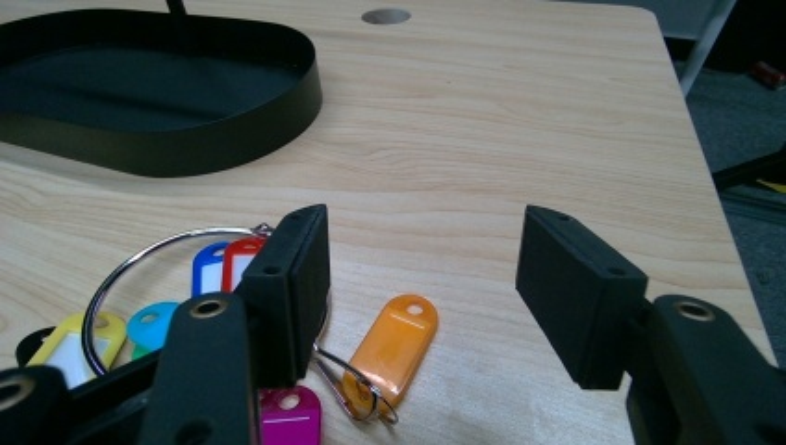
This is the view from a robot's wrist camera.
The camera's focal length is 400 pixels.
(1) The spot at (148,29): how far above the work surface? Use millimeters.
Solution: roughly 19 mm
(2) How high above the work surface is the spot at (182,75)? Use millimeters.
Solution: roughly 0 mm
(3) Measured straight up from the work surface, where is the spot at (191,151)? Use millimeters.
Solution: roughly 16 mm
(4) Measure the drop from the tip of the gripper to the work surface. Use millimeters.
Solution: roughly 52 mm
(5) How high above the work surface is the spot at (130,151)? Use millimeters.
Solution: roughly 17 mm
